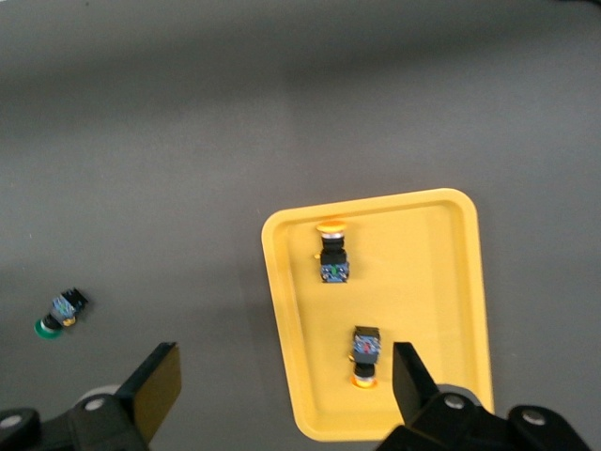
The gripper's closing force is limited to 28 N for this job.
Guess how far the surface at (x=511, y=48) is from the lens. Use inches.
It's about 16.5 in away.
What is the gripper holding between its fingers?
Nothing
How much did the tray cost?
Can't tell from the photo
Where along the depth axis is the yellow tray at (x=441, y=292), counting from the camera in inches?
It's 18.9 in away.
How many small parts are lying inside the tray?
There are two small parts inside the tray.
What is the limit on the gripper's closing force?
The closing force is limited to 28 N.
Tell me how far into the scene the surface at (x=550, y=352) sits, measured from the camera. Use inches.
Somewhere near 18.5 in.
